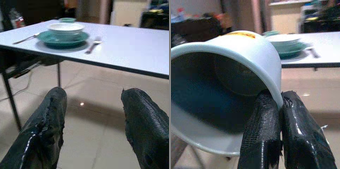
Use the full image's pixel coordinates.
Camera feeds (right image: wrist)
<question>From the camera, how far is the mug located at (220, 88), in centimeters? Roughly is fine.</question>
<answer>about 14 cm</answer>
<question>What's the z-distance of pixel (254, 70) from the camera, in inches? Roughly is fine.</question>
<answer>about 3 in</answer>
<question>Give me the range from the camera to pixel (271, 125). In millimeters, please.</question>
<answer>about 60 mm</answer>
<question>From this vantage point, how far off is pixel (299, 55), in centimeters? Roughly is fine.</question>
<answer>about 59 cm</answer>
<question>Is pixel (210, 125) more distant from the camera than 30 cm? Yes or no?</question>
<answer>no</answer>
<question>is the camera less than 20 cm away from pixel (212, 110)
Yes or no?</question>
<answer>yes</answer>
